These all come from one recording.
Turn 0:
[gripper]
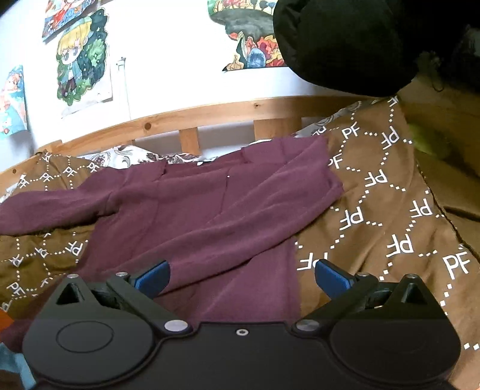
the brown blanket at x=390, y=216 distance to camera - 21.7 cm
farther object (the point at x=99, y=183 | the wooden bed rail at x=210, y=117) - the wooden bed rail at x=210, y=117
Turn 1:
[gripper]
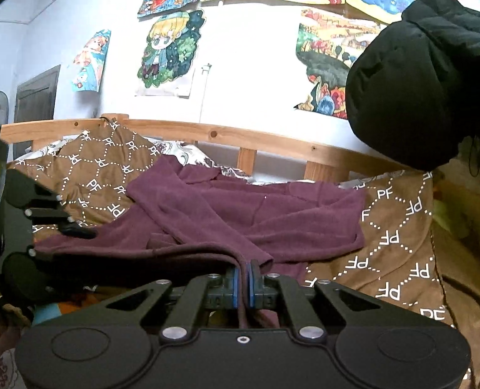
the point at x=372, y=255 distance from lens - 28.5 cm
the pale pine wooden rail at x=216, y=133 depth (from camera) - 65.4 cm
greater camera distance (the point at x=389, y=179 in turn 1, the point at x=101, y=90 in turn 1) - the point at x=101, y=90 in turn 1
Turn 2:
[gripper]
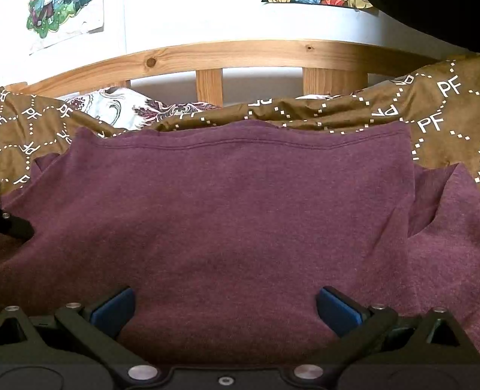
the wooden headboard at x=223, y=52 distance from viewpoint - 44.9 cm
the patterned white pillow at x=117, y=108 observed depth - 45.4 cm
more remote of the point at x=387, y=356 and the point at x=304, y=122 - the point at x=304, y=122
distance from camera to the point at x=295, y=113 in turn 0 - 49.7 cm
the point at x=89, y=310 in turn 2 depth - 8.6 cm
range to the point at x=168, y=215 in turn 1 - 39.9 cm
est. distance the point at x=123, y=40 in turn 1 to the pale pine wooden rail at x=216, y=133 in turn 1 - 67.4 cm
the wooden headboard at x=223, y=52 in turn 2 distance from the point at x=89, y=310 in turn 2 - 46.6 cm
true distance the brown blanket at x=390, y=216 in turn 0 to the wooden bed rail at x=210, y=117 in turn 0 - 44.5 cm
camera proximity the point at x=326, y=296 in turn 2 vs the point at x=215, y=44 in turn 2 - the point at x=326, y=296 in turn 2
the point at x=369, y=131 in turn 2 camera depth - 23.1 cm
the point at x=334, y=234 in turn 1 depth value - 32.7 cm
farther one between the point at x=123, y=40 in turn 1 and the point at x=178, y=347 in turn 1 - the point at x=123, y=40 in turn 1
